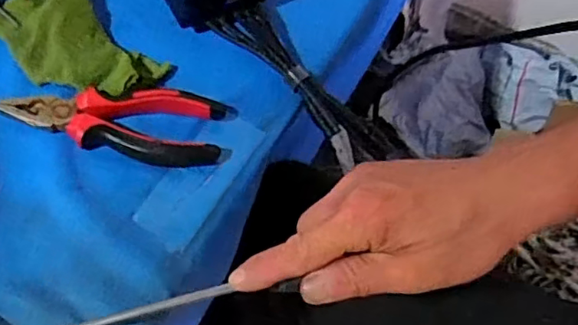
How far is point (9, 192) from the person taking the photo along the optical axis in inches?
14.03

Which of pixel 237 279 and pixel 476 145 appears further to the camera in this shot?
pixel 476 145

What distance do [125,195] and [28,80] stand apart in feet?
0.400

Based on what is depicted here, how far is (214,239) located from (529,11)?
0.738 m

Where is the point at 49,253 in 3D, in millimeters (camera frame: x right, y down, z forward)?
(-152, 58, 343)

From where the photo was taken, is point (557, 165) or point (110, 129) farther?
point (110, 129)

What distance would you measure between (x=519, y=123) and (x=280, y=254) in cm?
83.6

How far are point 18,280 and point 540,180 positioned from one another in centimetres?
29.7

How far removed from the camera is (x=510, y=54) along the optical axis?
39.43 inches

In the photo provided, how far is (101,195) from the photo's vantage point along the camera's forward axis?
0.374m

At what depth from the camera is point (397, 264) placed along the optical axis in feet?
0.987

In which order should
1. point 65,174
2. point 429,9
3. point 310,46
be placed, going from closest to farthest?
point 65,174 → point 310,46 → point 429,9

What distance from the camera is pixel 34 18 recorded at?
418 millimetres

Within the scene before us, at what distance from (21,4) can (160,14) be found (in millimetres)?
114

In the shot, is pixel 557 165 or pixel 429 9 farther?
pixel 429 9

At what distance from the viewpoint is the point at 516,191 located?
0.310 m

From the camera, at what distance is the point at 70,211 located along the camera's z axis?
0.361 m

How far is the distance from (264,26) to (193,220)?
17.0cm

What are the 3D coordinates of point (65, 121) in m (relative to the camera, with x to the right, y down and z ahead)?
(-0.156, -0.029, 0.379)

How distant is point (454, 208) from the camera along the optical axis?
303 millimetres

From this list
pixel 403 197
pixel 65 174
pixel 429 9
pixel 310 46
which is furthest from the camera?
pixel 429 9

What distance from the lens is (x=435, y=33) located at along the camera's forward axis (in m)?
0.989

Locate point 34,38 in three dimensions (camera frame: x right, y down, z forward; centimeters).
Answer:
(-19.4, -9.5, 41.1)
